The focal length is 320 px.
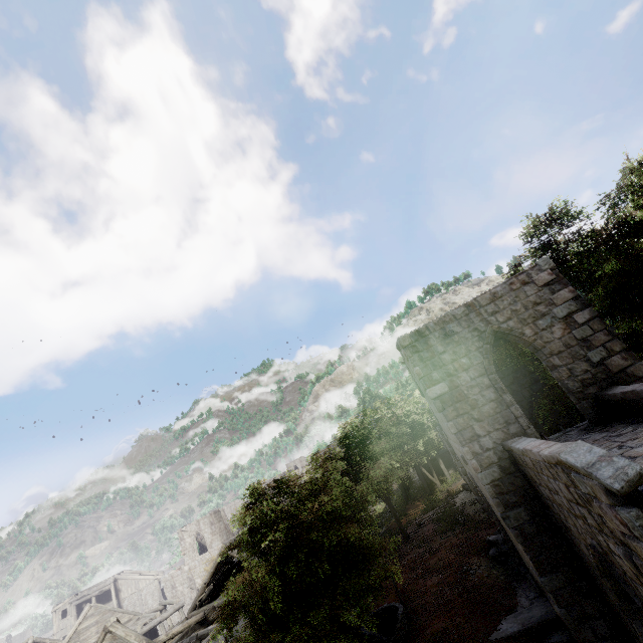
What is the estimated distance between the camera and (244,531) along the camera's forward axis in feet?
32.3

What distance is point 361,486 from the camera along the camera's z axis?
11.6 meters

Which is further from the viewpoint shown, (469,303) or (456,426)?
(469,303)

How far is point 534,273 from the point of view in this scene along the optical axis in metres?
11.4

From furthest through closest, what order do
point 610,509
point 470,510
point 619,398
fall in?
point 470,510, point 619,398, point 610,509

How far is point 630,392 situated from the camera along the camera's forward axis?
27.1 ft

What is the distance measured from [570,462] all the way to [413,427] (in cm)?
2542

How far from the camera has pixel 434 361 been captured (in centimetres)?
1150

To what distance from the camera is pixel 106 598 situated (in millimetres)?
46344

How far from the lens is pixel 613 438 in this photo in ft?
25.9

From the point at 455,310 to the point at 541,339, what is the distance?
2.81 m

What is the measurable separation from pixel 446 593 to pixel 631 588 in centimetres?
973

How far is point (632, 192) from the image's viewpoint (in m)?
11.8

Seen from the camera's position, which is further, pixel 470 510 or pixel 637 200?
pixel 470 510

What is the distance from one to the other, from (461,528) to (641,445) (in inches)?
590

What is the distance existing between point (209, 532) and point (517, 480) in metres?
47.3

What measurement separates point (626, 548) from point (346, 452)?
729 inches

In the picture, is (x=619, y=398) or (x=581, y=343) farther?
(x=581, y=343)

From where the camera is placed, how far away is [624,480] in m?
4.47

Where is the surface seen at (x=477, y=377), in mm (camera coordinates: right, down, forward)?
(5326, 1901, 10961)

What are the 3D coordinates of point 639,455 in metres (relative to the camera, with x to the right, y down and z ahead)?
(6.17, 2.60, 6.23)

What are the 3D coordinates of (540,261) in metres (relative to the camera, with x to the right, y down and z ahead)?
(7.78, -2.13, 11.45)

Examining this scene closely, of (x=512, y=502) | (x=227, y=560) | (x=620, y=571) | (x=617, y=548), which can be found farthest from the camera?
(x=227, y=560)
